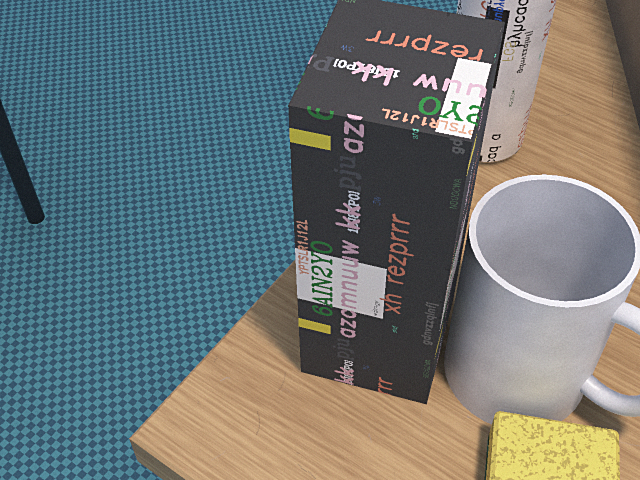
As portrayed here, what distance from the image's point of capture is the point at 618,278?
0.406 metres

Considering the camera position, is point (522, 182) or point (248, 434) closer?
point (522, 182)

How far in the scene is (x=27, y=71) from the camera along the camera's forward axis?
5.595 feet

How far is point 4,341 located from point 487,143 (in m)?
0.984

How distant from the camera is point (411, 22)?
352 mm

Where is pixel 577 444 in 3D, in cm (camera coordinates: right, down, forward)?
(12.0, 9.5, 41.4)

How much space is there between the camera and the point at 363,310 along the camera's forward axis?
408 mm

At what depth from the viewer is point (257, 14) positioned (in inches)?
71.32

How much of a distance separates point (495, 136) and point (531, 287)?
113 mm

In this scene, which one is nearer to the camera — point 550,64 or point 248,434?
point 248,434

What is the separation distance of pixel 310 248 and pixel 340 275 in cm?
2.0

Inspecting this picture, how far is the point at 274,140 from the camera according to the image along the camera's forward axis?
1582 millimetres

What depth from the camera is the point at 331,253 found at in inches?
15.06

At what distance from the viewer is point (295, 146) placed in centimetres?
33.8

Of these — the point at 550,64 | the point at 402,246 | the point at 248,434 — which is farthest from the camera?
the point at 550,64

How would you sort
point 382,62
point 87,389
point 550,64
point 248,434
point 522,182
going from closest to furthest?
1. point 382,62
2. point 522,182
3. point 248,434
4. point 550,64
5. point 87,389

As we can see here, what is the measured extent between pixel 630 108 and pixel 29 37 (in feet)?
4.750

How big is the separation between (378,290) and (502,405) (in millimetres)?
94

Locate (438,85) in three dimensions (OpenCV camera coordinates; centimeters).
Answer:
(4.4, -5.7, 32.8)

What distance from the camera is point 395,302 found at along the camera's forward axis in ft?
1.300

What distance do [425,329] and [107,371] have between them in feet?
3.154

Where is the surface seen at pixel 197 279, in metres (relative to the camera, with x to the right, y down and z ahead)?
(-0.191, 0.062, 1.389)
